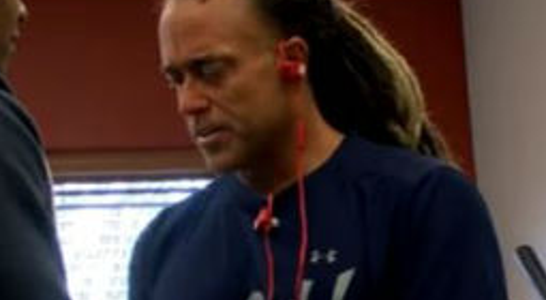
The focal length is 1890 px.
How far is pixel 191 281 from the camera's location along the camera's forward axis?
2086mm

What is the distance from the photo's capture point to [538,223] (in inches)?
220

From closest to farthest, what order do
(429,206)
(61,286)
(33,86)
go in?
(61,286) < (429,206) < (33,86)

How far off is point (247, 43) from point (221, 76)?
5 centimetres

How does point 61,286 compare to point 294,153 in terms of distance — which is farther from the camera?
point 294,153

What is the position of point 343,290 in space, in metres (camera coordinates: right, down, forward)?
(0.07, 0.14, 1.92)

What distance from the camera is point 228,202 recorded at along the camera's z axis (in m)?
2.13

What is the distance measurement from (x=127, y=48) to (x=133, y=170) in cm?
38

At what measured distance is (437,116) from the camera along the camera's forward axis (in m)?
6.04

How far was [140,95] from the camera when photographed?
5796 millimetres

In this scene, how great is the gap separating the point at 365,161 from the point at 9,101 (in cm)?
58

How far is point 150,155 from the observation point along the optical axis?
5.82 m

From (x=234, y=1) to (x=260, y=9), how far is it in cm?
3

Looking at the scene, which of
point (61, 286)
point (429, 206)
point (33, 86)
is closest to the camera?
point (61, 286)

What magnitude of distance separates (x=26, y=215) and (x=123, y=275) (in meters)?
4.38

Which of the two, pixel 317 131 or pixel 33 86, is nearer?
pixel 317 131

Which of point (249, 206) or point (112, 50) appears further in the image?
point (112, 50)

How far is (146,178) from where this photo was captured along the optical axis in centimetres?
585

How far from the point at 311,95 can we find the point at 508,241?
12.5ft

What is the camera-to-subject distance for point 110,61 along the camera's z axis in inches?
228

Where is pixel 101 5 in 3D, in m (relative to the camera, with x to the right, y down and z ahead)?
(-0.53, -0.45, 5.82)

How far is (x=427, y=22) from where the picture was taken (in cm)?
610

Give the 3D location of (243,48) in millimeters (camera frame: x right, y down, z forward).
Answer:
(-33, -111, 2057)
